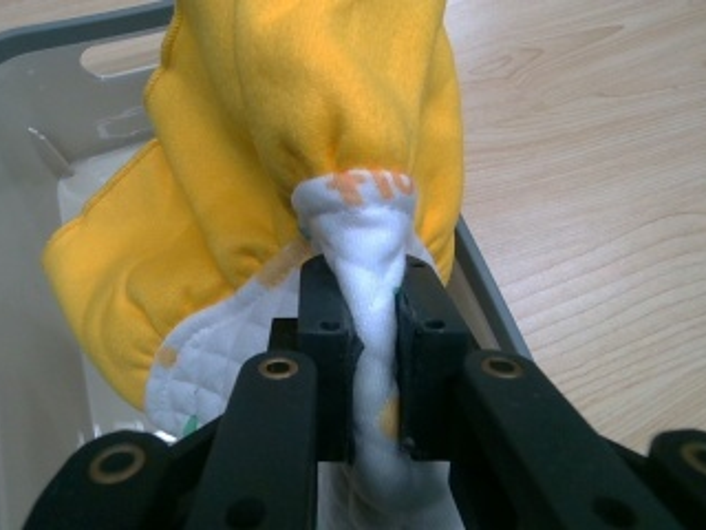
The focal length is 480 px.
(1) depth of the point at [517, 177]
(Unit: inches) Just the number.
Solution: 12.4
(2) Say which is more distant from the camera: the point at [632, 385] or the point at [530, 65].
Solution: point at [530, 65]
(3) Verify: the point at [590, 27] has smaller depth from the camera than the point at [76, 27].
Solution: No.
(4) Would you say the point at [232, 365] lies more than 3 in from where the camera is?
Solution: Yes.
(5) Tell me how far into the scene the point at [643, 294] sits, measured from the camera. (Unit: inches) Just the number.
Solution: 11.4
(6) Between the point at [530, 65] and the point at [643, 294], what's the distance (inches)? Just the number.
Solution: 7.0
